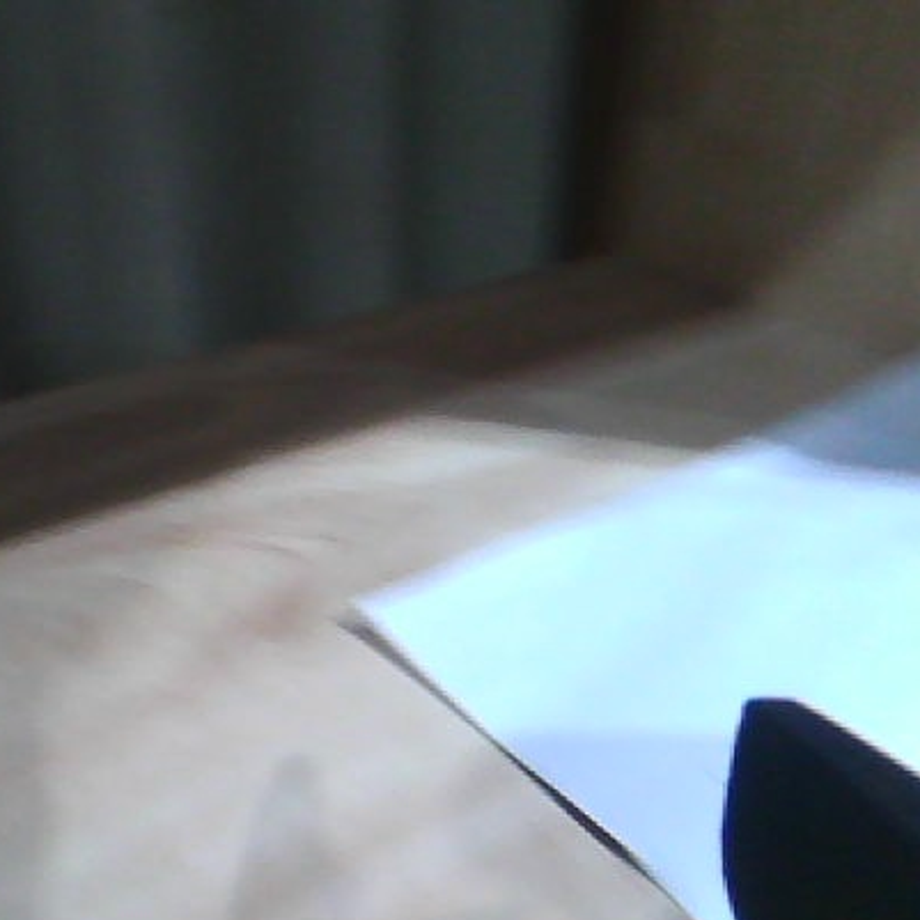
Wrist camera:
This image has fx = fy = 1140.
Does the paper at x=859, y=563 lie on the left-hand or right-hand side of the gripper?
Right
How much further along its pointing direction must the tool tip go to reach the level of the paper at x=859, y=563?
21 cm
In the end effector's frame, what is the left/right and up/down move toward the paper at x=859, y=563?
17 cm to the right, 7 cm down
